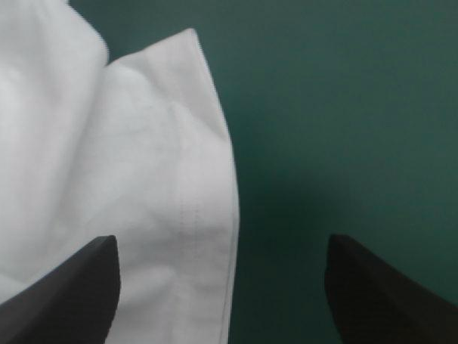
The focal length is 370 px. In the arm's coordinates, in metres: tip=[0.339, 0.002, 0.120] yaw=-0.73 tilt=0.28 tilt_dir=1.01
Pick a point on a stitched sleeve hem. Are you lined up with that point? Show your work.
Stitched sleeve hem: pixel (202, 219)
Going straight down, the gripper lands at: (222, 228)
Error right in the image ≈ -0.009 m
Error up in the image ≈ 0.004 m
Image right, in the arm's axes = (cos(yaw), sin(yaw)) = (cos(-0.73), sin(-0.73)) = (0.745, -0.667)
Image up, in the arm's axes = (-sin(yaw), cos(yaw)) = (0.667, 0.745)
Move = error right * image right + error up * image up = -0.009 * (0.745, -0.667) + 0.004 * (0.667, 0.745) = (-0.004, 0.009) m
Target = tip + move = (0.339, 0.002) + (-0.004, 0.009) = (0.335, 0.011) m
Length of the move = sqrt((-0.004)^2 + 0.009^2) = 0.010 m
Lined up (within 0.02 m)? 0.010 < 0.02, so yes
